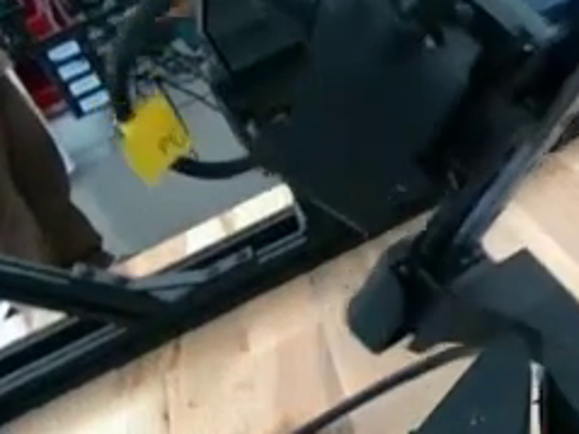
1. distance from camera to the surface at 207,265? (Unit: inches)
21.4
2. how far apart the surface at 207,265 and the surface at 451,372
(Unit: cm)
23.4
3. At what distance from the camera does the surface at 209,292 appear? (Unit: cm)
50.9
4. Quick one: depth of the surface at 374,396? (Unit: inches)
14.2
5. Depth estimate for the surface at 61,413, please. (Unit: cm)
50.4
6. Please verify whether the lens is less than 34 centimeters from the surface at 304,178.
Yes.
